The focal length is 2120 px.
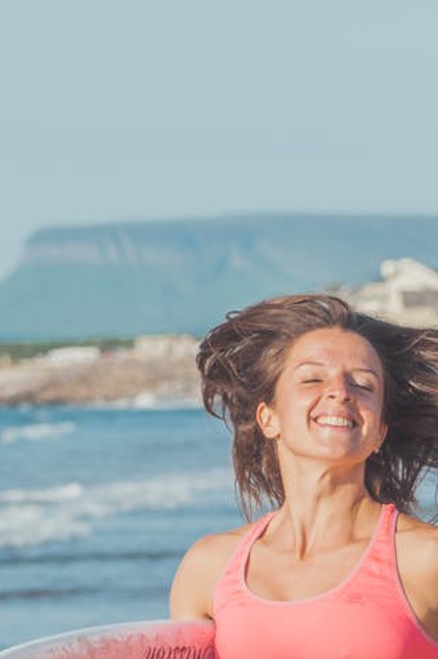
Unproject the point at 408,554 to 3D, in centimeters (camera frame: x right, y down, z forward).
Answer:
(30, 36, 336)

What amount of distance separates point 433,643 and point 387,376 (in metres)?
0.56

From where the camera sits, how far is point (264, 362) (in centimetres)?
369

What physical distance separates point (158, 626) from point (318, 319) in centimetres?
61

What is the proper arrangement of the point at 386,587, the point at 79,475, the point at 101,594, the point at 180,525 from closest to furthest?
the point at 386,587
the point at 101,594
the point at 180,525
the point at 79,475

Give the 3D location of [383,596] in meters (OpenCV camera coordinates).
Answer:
(0.26, 0.42, 3.31)

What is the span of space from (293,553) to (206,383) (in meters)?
0.46

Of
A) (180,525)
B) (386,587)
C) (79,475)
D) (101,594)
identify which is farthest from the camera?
(79,475)

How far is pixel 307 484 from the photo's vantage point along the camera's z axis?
354 centimetres

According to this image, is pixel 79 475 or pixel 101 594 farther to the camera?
pixel 79 475

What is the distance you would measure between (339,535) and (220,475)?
1371 inches

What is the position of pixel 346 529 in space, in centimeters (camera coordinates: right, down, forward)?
(21, 33, 350)

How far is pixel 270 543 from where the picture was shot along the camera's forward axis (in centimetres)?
354

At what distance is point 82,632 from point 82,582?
47.2 ft

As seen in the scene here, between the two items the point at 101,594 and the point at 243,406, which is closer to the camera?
the point at 243,406

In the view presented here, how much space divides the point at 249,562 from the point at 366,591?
277 mm

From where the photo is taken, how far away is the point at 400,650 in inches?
130

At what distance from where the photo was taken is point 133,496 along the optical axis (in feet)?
108

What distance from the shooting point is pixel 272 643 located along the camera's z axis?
3350 mm

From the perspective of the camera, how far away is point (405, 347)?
12.2 ft

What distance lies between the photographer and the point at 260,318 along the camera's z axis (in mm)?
3718

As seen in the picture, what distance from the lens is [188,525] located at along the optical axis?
83.3ft

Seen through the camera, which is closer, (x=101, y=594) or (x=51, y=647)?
(x=51, y=647)
